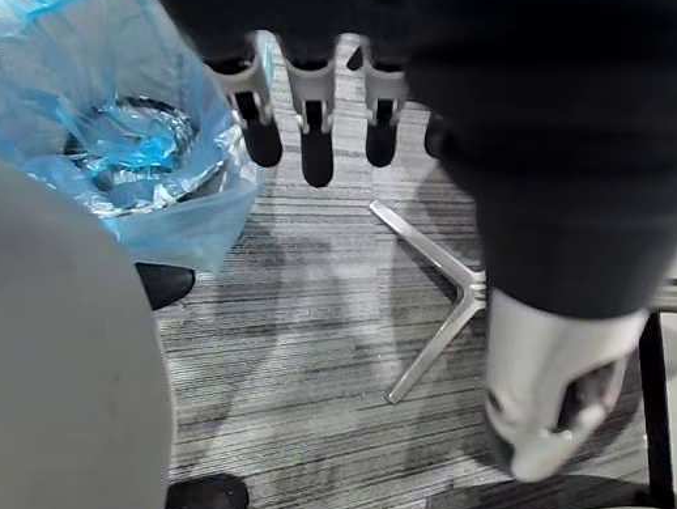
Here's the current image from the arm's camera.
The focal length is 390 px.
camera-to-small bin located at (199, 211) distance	12.6 inches.
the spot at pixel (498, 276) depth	2.5 inches.
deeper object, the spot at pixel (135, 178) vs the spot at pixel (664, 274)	The spot at pixel (135, 178).
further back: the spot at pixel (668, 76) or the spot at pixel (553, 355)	The spot at pixel (553, 355).
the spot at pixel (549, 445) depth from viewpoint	2.8 inches.
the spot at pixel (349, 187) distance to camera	26.2 inches.
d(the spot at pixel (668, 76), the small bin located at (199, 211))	12.4 inches.
